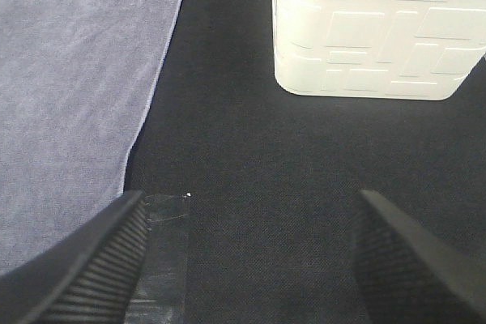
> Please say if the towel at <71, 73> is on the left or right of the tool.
Left.
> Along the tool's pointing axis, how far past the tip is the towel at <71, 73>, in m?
0.369 m.
